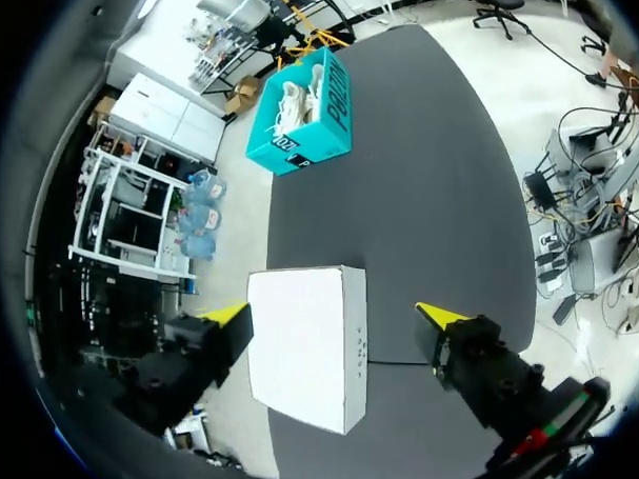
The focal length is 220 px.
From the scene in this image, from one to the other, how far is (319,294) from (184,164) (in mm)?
3024

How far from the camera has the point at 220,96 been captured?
2827 mm

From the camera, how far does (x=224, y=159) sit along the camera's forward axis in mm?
2755

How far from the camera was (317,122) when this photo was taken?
469 millimetres

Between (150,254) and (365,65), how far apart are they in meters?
2.78

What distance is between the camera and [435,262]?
0.41 m

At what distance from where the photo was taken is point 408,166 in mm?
479

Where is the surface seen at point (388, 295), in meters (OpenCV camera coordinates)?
(0.149, 0.122, 0.452)

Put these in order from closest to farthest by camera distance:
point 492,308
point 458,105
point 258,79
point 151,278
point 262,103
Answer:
point 492,308
point 458,105
point 262,103
point 151,278
point 258,79

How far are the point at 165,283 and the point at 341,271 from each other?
116.40 inches

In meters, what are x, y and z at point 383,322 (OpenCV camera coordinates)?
(0.138, 0.182, 0.445)

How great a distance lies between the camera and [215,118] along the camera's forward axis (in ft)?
9.41

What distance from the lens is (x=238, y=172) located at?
7.993ft

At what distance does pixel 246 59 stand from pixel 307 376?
3835 mm

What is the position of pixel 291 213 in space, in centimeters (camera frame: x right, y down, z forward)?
(-8.6, -7.9, 66.4)

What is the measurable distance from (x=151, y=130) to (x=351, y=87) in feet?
8.88

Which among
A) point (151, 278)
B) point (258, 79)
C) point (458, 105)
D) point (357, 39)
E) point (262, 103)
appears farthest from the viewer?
point (258, 79)

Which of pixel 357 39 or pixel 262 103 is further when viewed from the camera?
pixel 357 39

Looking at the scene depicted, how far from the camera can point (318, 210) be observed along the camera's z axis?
60.7cm

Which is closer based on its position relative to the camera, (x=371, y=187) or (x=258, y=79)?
(x=371, y=187)

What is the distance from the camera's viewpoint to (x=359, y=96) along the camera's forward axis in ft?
2.01

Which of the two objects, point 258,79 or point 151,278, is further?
point 258,79

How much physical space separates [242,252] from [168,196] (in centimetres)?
137.5
